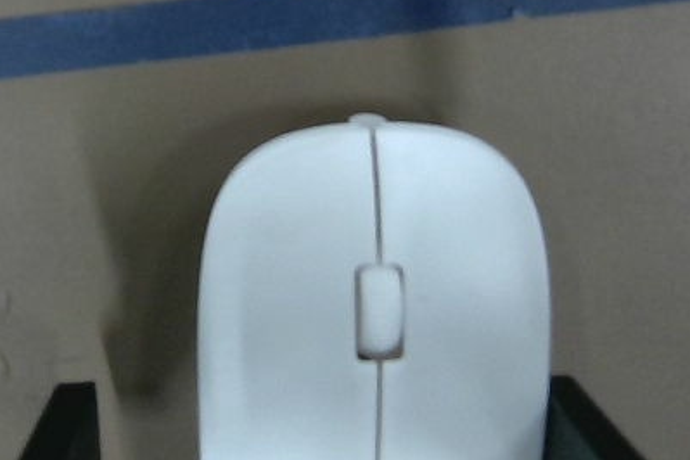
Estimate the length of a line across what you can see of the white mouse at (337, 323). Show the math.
Real size ≈ 5.6 cm
Edges: (199, 323), (549, 323)
Apparent size = 549 − 199 = 350 px
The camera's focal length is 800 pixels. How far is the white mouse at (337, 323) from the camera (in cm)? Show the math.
Depth = focal length × real size / apparent size = 800 × 5.6 / 350 = 12.8 cm
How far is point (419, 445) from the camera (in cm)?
13.1
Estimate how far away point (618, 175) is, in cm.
14.4
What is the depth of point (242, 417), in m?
0.129
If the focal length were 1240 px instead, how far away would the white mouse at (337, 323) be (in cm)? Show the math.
Depth = focal length × real size / apparent size = 1240 × 5.6 / 350 = 19.8 cm
